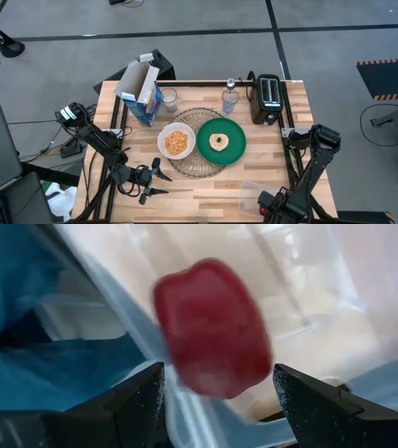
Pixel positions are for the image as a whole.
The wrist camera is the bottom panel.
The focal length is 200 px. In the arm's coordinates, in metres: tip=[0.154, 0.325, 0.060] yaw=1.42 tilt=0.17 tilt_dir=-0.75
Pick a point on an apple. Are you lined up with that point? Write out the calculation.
Apple: at (211, 326)
Going straight down, the gripper lands at: (221, 371)
Offset right in the image ~ -0.006 m
Offset up in the image ~ 0.025 m
Image right, in the arm's axes = (cos(yaw), sin(yaw)) = (cos(1.42), sin(1.42)) = (0.150, 0.989)
Image up, in the arm's axes = (-sin(yaw), cos(yaw)) = (-0.989, 0.150)
Move = offset right * image right + offset up * image up = -0.006 * (0.150, 0.989) + 0.025 * (-0.989, 0.150) = (-0.026, -0.002) m
Goal = tip + move = (0.154, 0.325) + (-0.026, -0.002) = (0.128, 0.323) m
Distance to move = sqrt((-0.026)**2 + (-0.002)**2) = 0.026 m
Lined up (within 0.02 m)? 0.026 >= 0.02, so no
